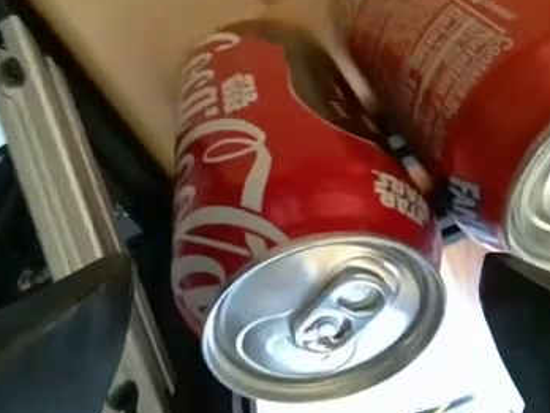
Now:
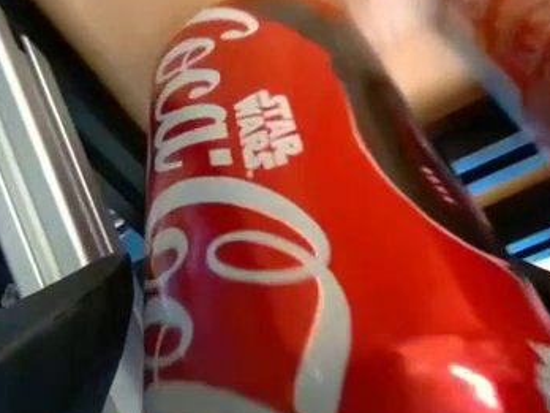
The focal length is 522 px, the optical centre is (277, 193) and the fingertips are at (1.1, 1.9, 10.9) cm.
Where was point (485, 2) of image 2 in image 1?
[351, 22]
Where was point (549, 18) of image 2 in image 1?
[375, 30]
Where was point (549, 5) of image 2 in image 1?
[375, 23]
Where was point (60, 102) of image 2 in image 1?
[73, 105]
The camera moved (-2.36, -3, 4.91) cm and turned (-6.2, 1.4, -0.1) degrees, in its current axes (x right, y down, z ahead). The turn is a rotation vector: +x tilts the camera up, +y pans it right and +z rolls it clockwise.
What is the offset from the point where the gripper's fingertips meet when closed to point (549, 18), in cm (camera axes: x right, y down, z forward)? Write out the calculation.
Match in image 1: (375, 30)
Lens distortion: small
Without the rotation = (375, 30) rotated by (6.2, -1.4, 0.1) degrees = (366, -33)
Disparity in x = 366 - 549 = -183 px
Pixels from centre = 366 - 277 = 89 px
Depth = (focal length * move right - pixels from centre * move ahead) / disparity = (522 * (-2.36) - 89 * 4.91) / (-183) = (-1231.92 - 436.99) / (-183) = -1668.91 / (-183) = 9.1 cm
Right of the camera = (x - centre x) * depth / focal length = (549 - 277) * 9.1 / 522 = 4.7 cm
Down from the camera = (y - centre y) * depth / focal length = (18 - 193) * 9.1 / 522 = -3.1 cm
From the fingertips = (right, down, depth) - fingertips = (4.7, -3.1, 9.1) - (1.1, 1.9, 10.9) = (3.6, -5.0, -1.8) cm
Between the fingers? no
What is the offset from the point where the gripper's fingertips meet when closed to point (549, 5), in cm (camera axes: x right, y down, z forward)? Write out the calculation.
Match in image 1: (375, 23)
Lens distortion: small
Without the rotation = (375, 23) rotated by (6.2, -1.4, 0.1) degrees = (366, -41)
Disparity in x = 366 - 549 = -183 px
Pixels from centre = 366 - 277 = 89 px
Depth = (focal length * move right - pixels from centre * move ahead) / disparity = (522 * (-2.36) - 89 * 4.91) / (-183) = (-1231.92 - 436.99) / (-183) = -1668.91 / (-183) = 9.1 cm
Right of the camera = (x - centre x) * depth / focal length = (549 - 277) * 9.1 / 522 = 4.7 cm
Down from the camera = (y - centre y) * depth / focal length = (5 - 193) * 9.1 / 522 = -3.3 cm
From the fingertips = (right, down, depth) - fingertips = (4.7, -3.3, 9.1) - (1.1, 1.9, 10.9) = (3.6, -5.2, -1.8) cm
Between the fingers? no
